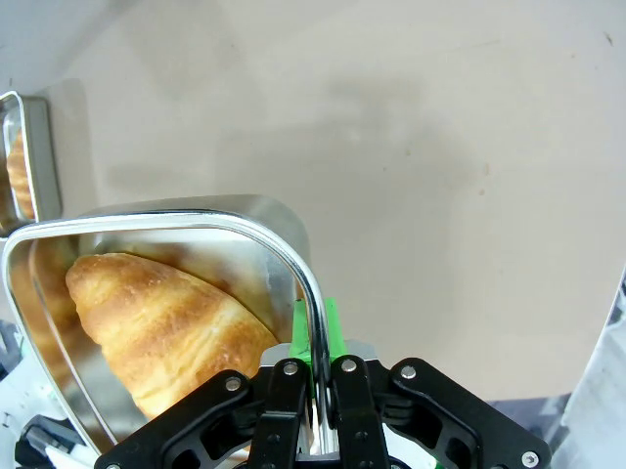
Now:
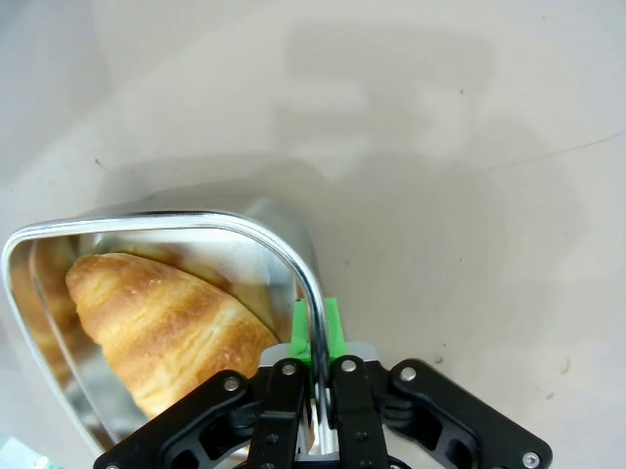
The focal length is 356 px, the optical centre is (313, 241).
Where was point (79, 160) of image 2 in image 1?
[221, 45]
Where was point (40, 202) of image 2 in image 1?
[182, 69]
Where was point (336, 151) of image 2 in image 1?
[356, 45]
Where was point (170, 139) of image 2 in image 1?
[280, 37]
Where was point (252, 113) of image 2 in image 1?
[321, 29]
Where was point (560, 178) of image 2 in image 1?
[457, 60]
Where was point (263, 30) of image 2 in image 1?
out of view
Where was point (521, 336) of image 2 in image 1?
[451, 141]
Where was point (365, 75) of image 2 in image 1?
[368, 17]
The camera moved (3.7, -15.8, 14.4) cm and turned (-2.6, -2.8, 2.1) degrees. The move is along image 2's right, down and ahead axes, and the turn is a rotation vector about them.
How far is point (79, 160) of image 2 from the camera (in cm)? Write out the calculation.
In image 1: (221, 45)
Lens distortion: too large to triangulate
Depth by eye: about 14.9 cm
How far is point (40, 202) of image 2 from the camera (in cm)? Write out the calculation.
In image 1: (182, 69)
Lens distortion: too large to triangulate
Depth by eye: about 16.3 cm
